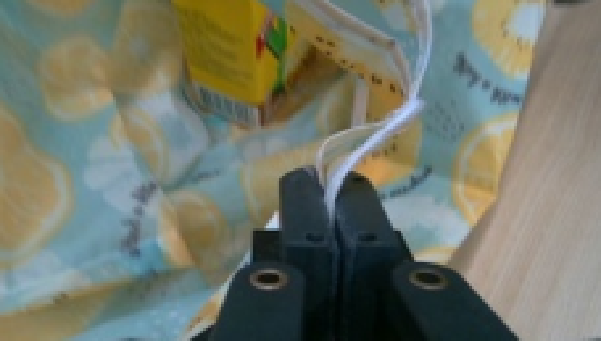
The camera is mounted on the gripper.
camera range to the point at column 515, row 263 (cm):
21.3
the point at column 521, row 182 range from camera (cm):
23.4
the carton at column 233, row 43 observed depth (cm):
18.9
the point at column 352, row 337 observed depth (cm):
8.2
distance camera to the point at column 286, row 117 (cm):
23.3
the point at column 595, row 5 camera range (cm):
30.0
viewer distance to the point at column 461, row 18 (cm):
18.0
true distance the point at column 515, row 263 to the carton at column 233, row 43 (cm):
15.9
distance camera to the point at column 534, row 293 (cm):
20.7
